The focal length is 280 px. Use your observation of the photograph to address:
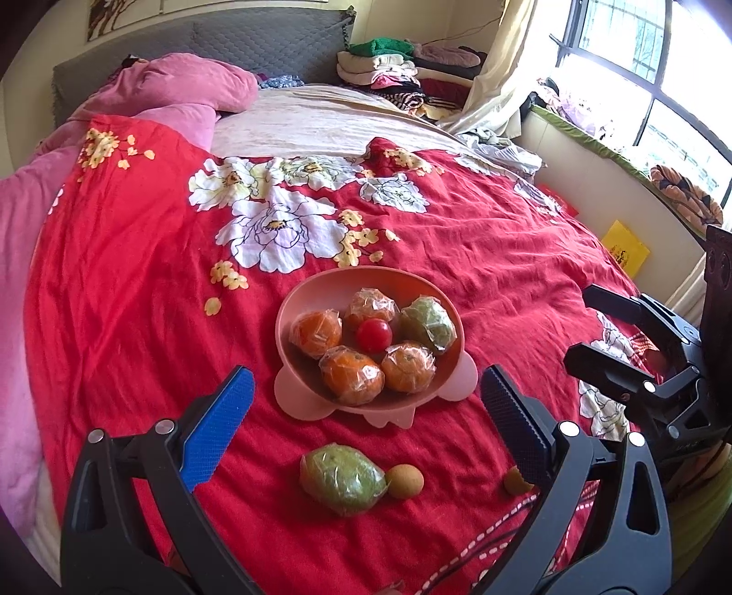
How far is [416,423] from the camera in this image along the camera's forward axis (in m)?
0.190

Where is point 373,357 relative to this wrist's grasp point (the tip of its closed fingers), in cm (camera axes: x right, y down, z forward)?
(0.6, 1.3, 7.4)

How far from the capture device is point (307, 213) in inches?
12.79

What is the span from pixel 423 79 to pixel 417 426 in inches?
71.80

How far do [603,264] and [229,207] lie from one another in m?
0.602

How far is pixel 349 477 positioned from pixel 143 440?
0.389 feet

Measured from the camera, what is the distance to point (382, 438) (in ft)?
0.588

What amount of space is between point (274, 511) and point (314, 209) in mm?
314

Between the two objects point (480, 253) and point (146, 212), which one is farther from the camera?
point (480, 253)

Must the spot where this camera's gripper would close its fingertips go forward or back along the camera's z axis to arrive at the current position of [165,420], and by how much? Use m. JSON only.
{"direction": "back", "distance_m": 0.065}

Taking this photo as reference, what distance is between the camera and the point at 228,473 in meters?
0.141

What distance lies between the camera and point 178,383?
0.173m

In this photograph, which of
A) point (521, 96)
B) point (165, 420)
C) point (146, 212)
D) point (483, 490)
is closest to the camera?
point (165, 420)

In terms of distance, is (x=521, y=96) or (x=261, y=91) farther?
(x=521, y=96)

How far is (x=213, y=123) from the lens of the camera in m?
0.574

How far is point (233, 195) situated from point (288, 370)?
26.4cm

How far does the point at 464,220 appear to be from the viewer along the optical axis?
36.9 centimetres

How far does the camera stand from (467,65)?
1312 millimetres

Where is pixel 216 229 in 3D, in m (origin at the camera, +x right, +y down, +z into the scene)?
(-0.175, -0.074, 0.293)

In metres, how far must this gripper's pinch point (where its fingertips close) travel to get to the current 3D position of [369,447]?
0.084

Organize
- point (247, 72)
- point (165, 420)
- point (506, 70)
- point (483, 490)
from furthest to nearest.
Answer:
point (506, 70)
point (247, 72)
point (483, 490)
point (165, 420)

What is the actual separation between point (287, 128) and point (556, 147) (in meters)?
1.658

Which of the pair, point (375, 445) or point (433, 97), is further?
point (433, 97)

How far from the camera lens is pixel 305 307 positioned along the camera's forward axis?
232 millimetres

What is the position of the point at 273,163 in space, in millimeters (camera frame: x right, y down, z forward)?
(-154, -217, 420)

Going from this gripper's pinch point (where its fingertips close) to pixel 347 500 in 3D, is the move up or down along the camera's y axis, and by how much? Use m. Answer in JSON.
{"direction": "down", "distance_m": 0.082}

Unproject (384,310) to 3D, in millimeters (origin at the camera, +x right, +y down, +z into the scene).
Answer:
(16, 14, 228)
